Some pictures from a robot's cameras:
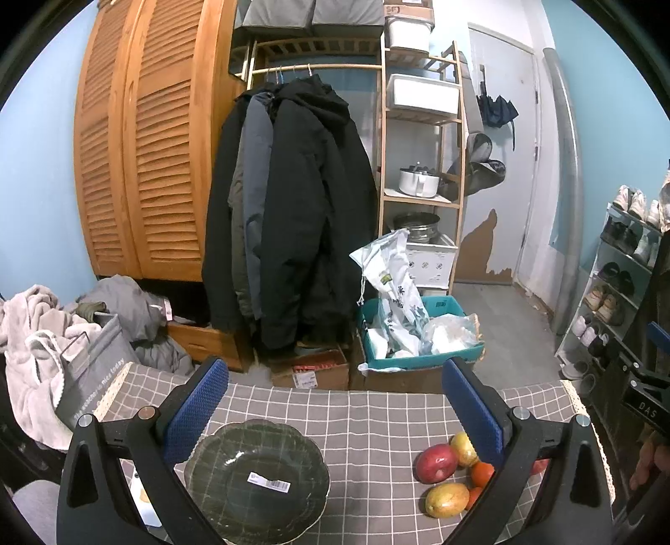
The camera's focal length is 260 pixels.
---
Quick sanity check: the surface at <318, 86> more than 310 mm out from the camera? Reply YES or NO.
YES

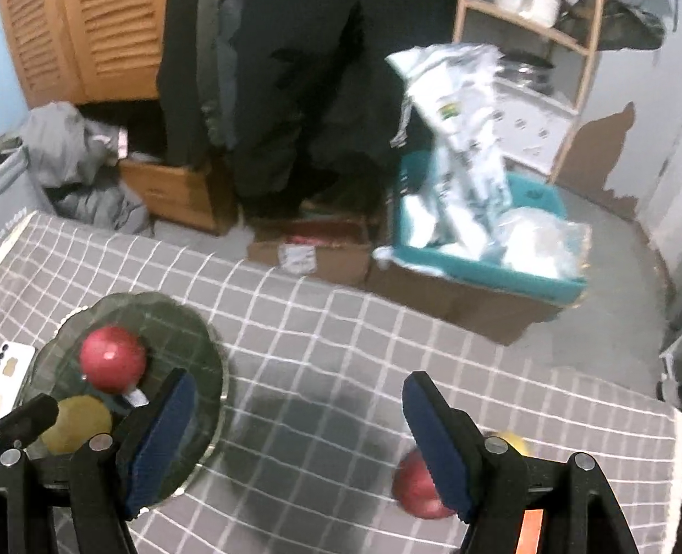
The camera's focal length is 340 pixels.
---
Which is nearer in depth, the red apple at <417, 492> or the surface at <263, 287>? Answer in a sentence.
The red apple at <417, 492> is in front.

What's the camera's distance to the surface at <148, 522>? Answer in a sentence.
That's 212 mm.

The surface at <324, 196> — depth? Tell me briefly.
Approximately 900 mm.

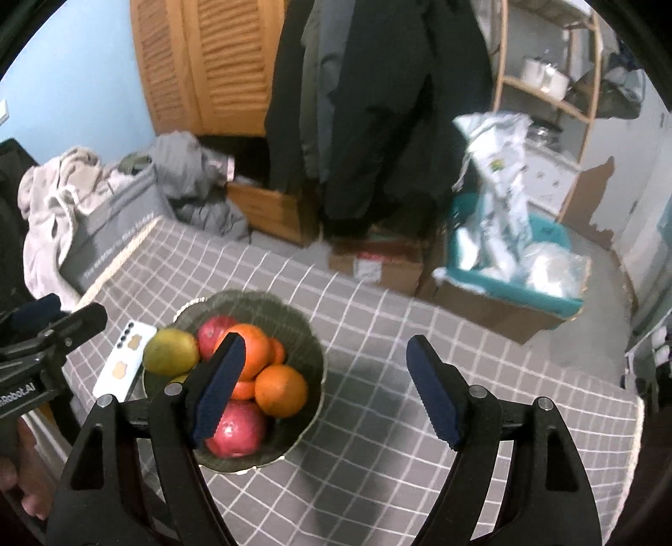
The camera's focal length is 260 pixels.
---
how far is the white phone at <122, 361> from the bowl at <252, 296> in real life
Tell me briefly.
~252 mm

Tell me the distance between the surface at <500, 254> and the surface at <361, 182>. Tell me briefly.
Around 331 mm, point to point.

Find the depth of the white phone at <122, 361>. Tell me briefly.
Close to 302 mm.

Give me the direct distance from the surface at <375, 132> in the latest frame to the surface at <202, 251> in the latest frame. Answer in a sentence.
I'd say 393 mm.

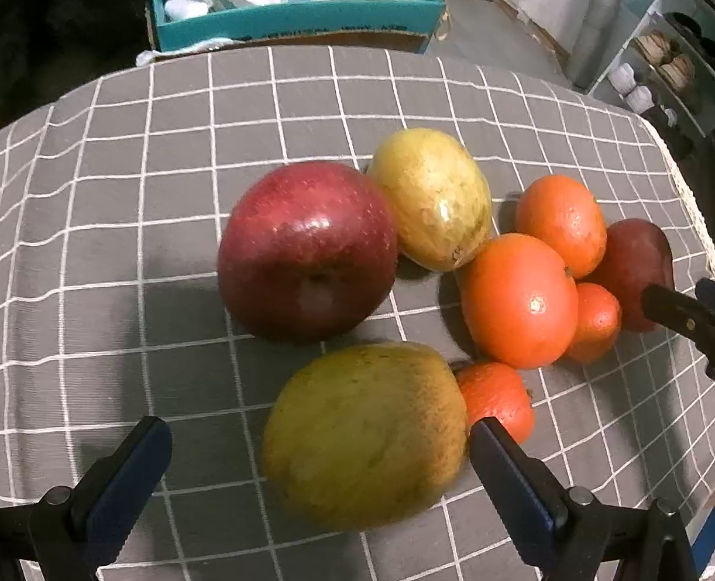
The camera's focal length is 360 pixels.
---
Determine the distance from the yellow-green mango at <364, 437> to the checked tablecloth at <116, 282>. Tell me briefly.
Looks like 132 mm.

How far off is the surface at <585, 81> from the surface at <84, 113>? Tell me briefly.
1537 mm or so.

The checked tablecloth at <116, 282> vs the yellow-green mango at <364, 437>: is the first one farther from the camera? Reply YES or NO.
YES

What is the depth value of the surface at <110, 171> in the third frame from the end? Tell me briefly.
Approximately 786 mm.

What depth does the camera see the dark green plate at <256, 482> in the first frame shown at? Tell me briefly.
Around 327 mm.

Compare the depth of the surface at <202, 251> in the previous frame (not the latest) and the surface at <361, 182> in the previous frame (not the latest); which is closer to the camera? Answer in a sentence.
The closer one is the surface at <202, 251> in the previous frame (not the latest).

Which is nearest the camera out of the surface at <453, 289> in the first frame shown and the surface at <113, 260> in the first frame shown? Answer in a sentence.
The surface at <113, 260> in the first frame shown is closest.

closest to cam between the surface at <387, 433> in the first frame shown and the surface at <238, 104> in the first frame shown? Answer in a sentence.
The nearer one is the surface at <387, 433> in the first frame shown.

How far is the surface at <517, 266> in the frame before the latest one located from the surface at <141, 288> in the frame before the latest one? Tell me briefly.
Approximately 765 mm.

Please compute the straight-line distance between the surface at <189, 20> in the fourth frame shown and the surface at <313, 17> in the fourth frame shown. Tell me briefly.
Close to 134 mm.

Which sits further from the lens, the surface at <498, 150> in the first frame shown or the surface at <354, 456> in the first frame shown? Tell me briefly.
Farther: the surface at <498, 150> in the first frame shown

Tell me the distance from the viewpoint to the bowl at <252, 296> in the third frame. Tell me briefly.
385 mm, roughly.

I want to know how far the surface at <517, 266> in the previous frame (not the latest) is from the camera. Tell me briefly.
444 mm, roughly.

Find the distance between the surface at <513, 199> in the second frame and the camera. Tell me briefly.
Roughly 645 mm from the viewpoint.

